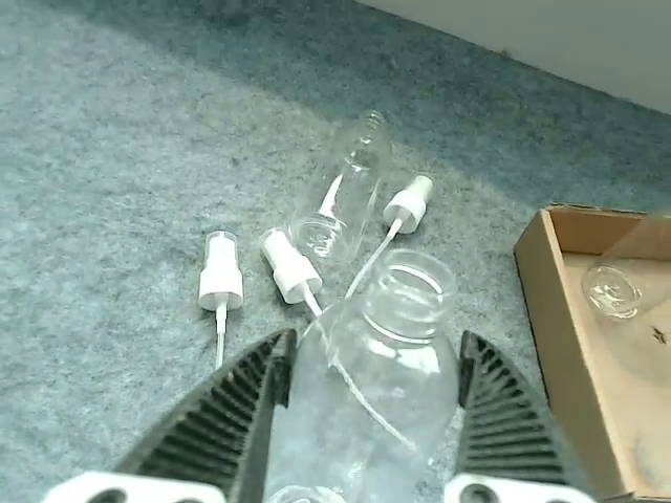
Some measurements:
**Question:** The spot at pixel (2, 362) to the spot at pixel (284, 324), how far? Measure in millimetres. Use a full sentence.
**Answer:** The direct distance between the spot at pixel (2, 362) and the spot at pixel (284, 324) works out to 135 millimeters.

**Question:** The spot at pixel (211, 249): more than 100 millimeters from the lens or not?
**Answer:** Yes.

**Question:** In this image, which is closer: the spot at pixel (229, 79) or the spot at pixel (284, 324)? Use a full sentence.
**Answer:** Of the two, the spot at pixel (229, 79) and the spot at pixel (284, 324), the one nearest the camera is the spot at pixel (284, 324).

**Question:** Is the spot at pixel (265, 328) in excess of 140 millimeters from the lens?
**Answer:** Yes.

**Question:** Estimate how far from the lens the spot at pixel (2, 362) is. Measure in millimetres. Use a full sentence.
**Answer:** Looking through the camera, the spot at pixel (2, 362) is about 226 millimeters away.

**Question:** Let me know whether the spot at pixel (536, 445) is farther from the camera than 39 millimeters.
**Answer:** Yes.

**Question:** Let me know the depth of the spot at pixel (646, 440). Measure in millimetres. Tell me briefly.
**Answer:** The depth of the spot at pixel (646, 440) is 250 millimeters.

